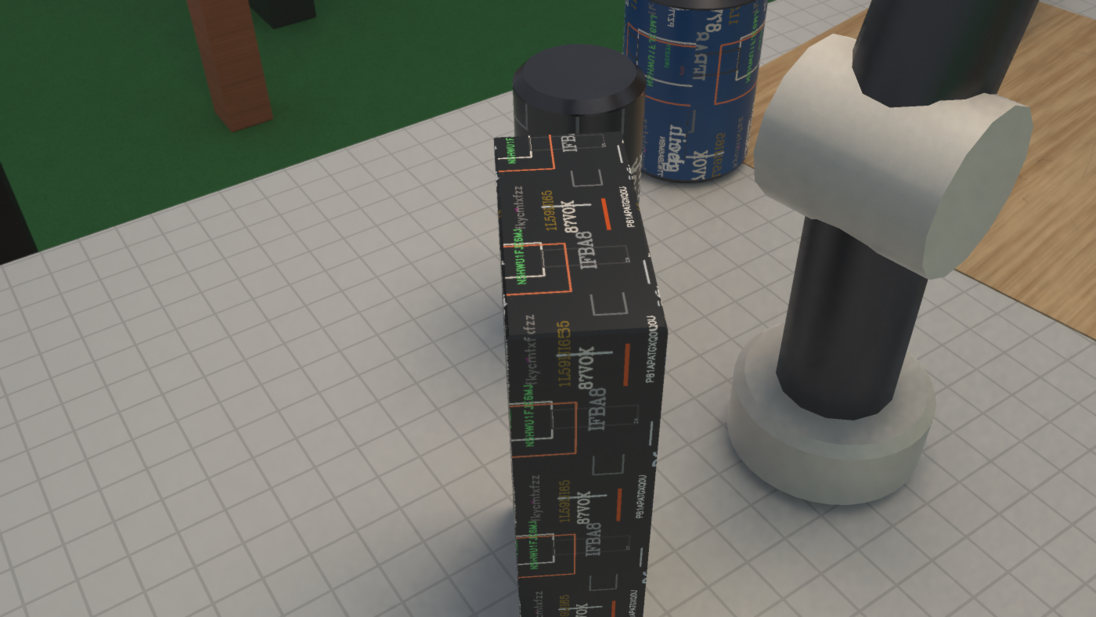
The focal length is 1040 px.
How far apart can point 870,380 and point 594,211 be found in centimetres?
16.6

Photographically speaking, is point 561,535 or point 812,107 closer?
point 561,535

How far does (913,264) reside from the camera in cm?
33.2

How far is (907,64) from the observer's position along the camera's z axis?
318 millimetres

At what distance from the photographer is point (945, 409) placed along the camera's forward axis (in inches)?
17.91

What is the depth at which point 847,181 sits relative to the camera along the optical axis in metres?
0.33

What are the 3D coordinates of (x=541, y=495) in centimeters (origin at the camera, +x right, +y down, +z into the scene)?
(-0.2, 5.0, 27.7)

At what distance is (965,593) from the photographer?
0.39m

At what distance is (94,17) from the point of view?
7.596 feet

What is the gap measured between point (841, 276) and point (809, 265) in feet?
0.05

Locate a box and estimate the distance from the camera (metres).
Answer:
(578, 372), 0.248 metres

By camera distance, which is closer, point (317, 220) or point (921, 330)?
point (921, 330)

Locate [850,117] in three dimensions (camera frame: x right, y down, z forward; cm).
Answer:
(9.5, -6.0, 32.9)

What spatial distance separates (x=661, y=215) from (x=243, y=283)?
0.725ft

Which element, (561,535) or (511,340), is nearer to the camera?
(511,340)

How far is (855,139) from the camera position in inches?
12.89

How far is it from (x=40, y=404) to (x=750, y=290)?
1.096 ft

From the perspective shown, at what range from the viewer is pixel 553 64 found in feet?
1.36
